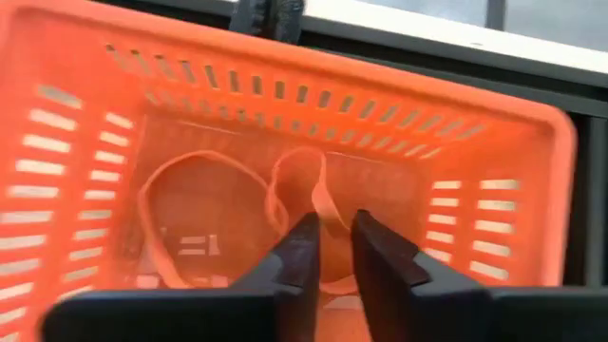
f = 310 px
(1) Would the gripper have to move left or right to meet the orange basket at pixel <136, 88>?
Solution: left
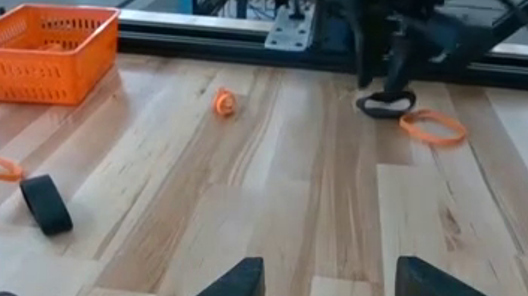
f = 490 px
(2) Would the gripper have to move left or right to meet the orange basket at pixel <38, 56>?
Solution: left
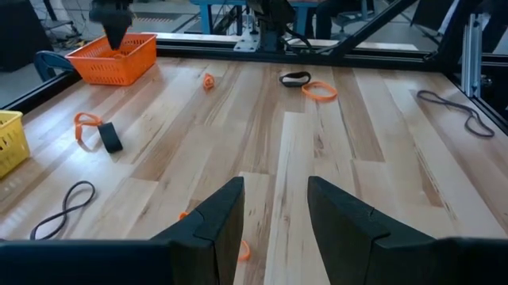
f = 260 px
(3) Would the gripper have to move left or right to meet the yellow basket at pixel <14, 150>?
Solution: left
